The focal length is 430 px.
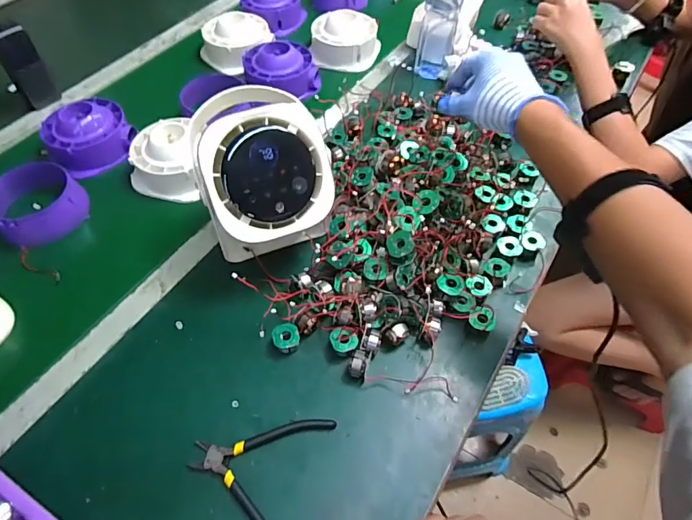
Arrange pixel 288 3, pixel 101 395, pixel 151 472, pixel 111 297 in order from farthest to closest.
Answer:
pixel 288 3, pixel 111 297, pixel 101 395, pixel 151 472

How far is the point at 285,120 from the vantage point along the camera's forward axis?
49.2 centimetres

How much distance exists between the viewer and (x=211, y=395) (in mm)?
475

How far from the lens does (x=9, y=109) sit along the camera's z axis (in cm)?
74.8

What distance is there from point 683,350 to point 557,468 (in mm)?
991

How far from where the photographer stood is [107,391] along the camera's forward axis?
470 mm

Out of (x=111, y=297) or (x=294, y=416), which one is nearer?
(x=294, y=416)

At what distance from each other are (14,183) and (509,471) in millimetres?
1245

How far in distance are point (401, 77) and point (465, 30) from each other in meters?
0.158

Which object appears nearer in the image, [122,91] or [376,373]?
[376,373]

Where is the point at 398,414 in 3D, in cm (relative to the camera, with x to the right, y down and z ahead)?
(5.5, 16.6, 46.6)

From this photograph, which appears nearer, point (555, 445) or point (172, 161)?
point (172, 161)

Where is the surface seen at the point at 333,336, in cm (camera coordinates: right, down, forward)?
(-1.5, 8.9, 50.2)

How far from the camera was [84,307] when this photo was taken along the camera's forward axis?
61.0cm

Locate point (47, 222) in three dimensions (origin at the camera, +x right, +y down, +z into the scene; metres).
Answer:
(-0.410, -0.051, 0.579)

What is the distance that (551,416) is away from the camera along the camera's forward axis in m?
1.223

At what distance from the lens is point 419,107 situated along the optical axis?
76.3cm

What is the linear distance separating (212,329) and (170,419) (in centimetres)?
11.2

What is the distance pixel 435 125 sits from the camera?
70.1 centimetres

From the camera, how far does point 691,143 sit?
68.5 cm

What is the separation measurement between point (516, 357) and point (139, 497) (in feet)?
2.230

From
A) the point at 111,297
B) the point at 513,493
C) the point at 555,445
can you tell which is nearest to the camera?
the point at 111,297

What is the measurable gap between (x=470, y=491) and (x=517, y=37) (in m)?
1.022
